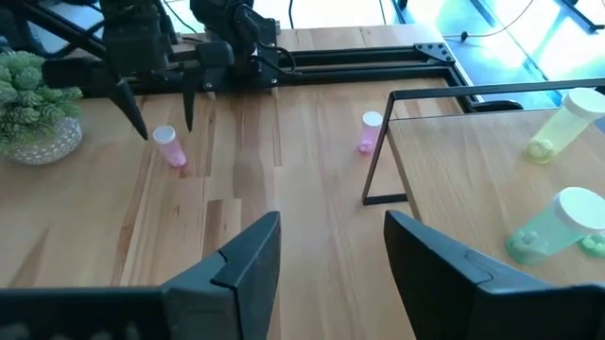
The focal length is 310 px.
Question: can u tell if the yellow bottle is left or right of gripper
Answer: right

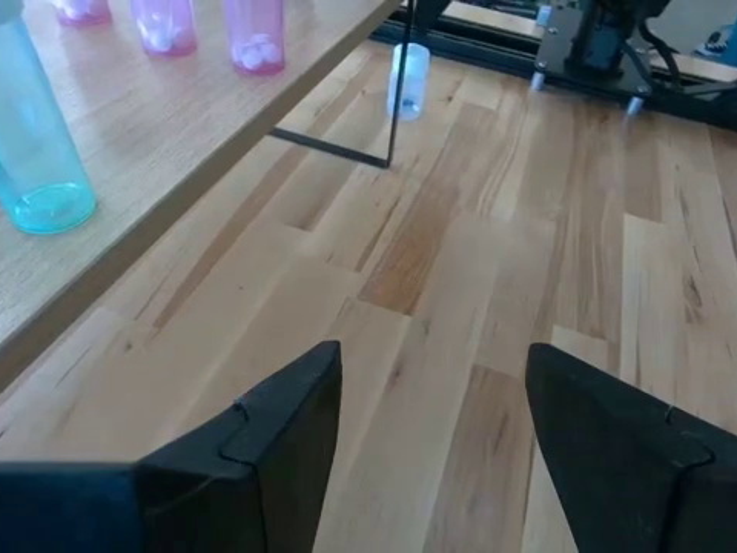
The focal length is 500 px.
Question: can u tell if the pink bottle @ (257, 59) is left or right of gripper
Answer: left

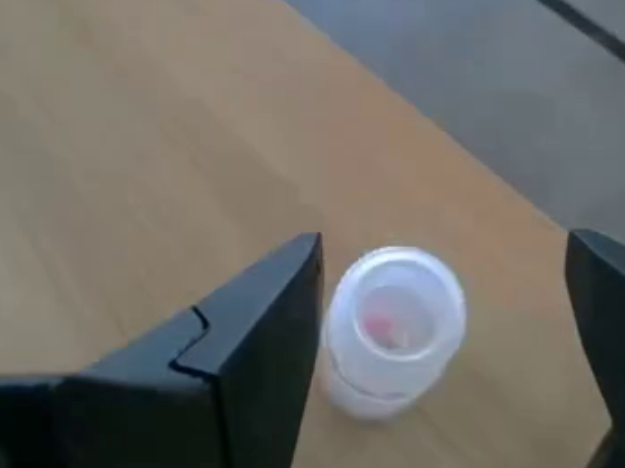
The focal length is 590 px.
Question: can u tell if the white cap is left or right of gripper
Answer: left

